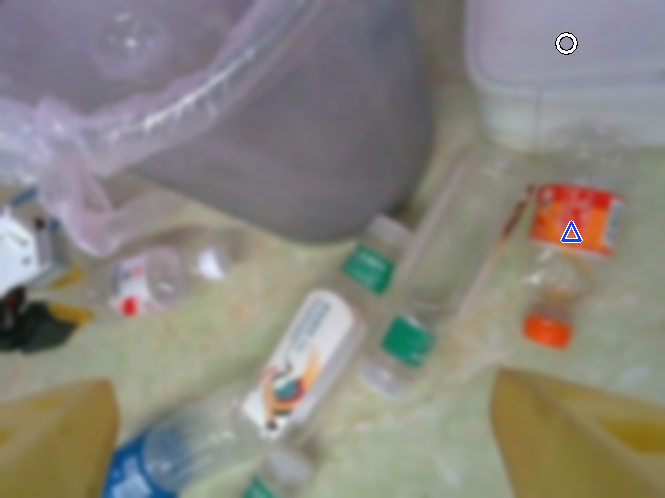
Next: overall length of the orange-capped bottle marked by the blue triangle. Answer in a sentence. The object referred to as the orange-capped bottle marked by the blue triangle is roughly 0.165 m long.
